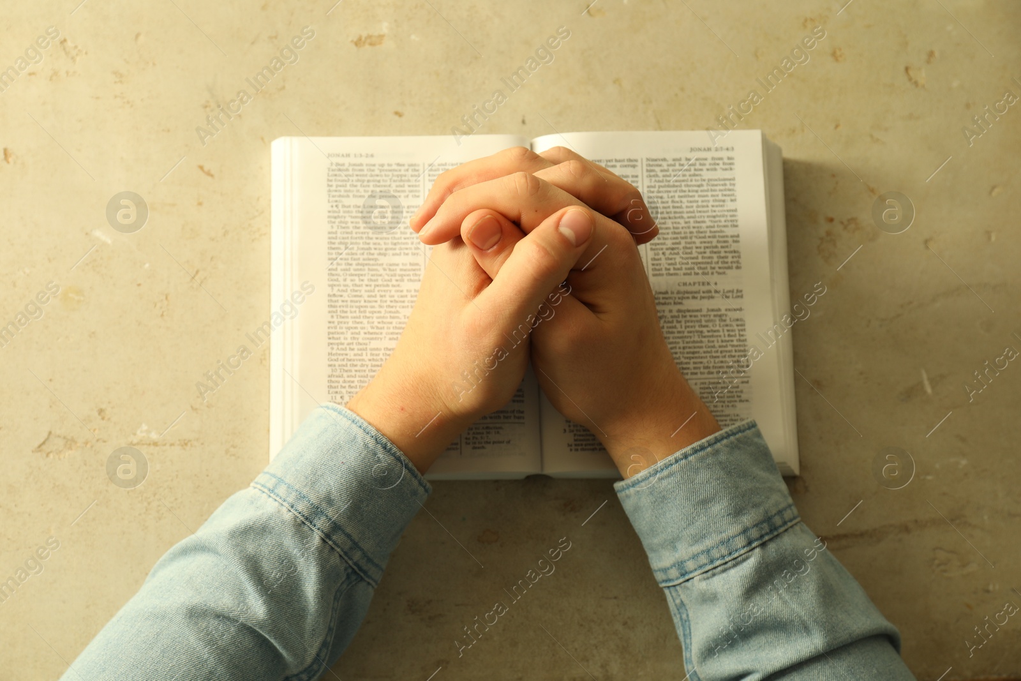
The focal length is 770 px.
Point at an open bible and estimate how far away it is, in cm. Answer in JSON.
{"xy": [388, 261], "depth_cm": 43.2}
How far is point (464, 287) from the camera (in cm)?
37.5
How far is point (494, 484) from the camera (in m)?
0.436
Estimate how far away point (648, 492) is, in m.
0.368
